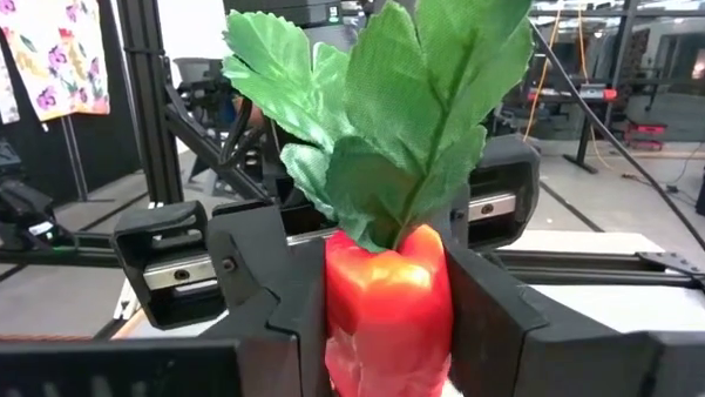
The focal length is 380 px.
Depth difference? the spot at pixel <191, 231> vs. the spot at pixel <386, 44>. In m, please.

0.09 meters

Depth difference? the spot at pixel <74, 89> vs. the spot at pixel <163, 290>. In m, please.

2.65 meters

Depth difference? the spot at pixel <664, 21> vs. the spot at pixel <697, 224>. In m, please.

1.25 meters

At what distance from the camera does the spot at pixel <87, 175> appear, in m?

3.07 meters

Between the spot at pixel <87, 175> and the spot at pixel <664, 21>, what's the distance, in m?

5.67 meters

